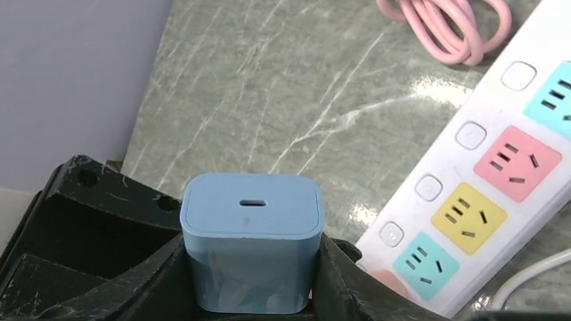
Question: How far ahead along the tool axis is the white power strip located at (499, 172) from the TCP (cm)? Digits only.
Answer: 7.8

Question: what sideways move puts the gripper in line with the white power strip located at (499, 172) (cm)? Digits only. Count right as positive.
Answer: +14.3

